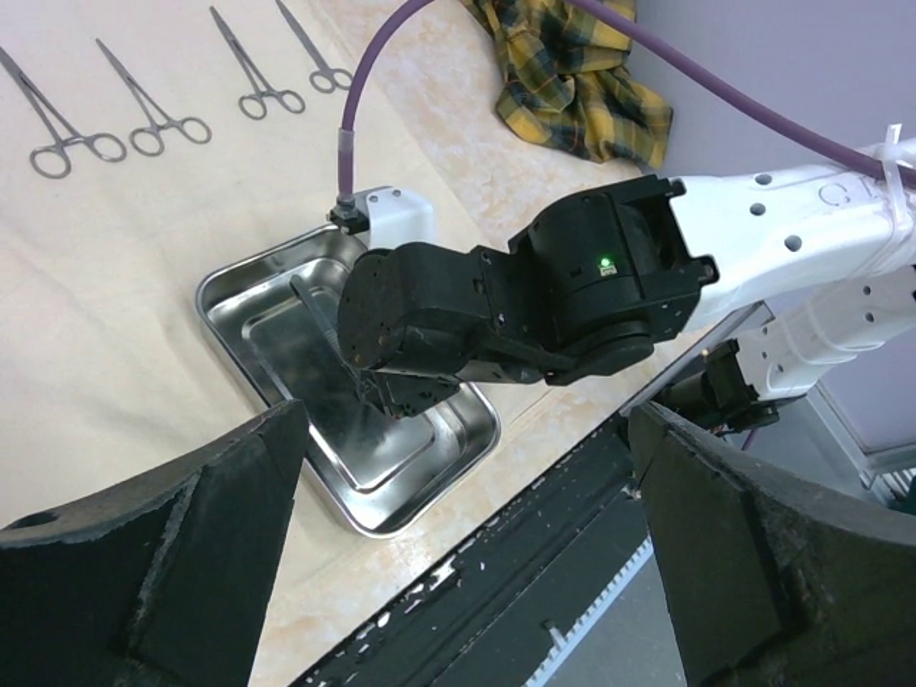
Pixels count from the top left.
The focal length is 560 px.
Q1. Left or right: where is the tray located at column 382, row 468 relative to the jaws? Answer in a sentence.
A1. Compared with the jaws, the tray is off to the left.

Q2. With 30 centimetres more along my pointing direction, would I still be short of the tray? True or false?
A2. false

